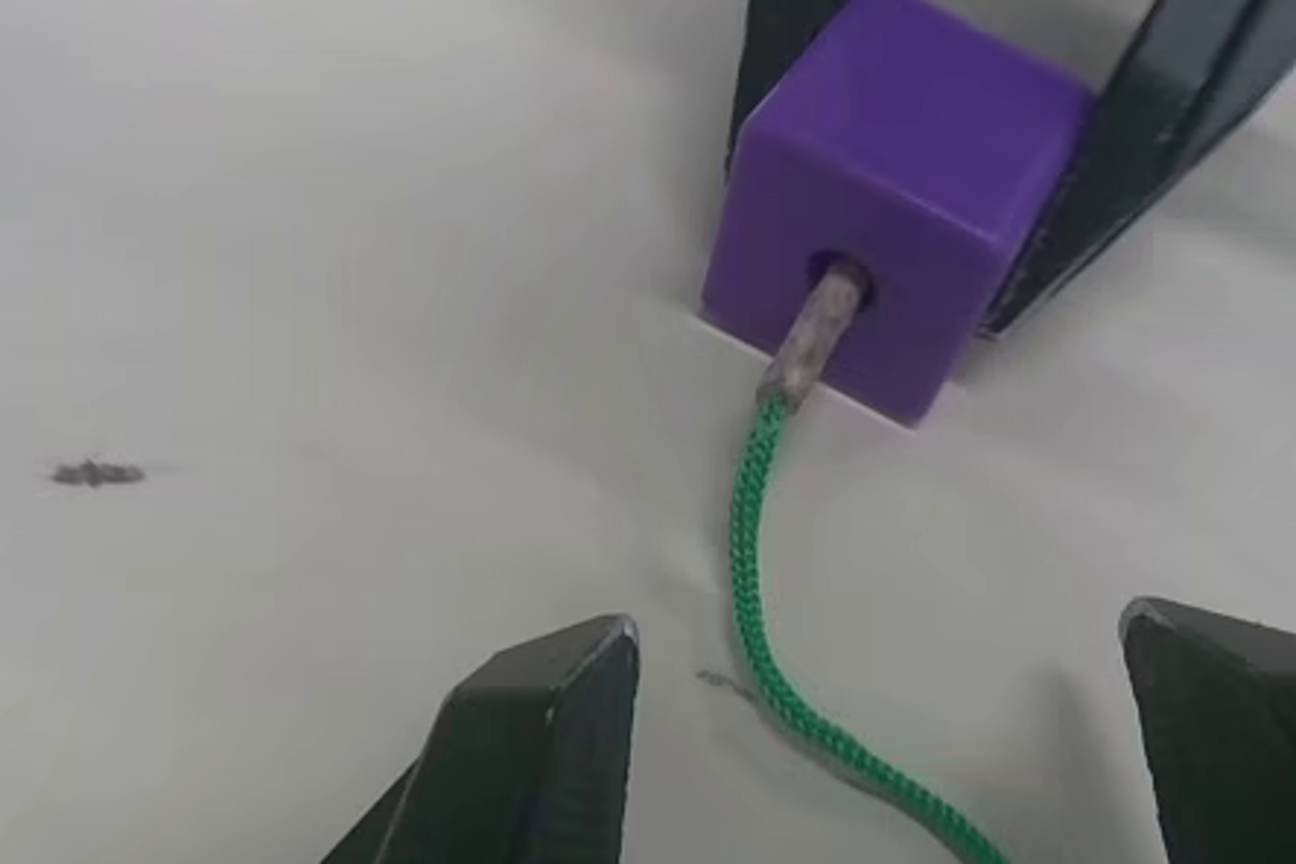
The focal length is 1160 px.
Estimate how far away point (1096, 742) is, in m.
0.115
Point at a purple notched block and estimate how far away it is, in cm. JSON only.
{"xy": [906, 153], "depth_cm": 11.1}
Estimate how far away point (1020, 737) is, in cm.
11.4
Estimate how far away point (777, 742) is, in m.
0.109
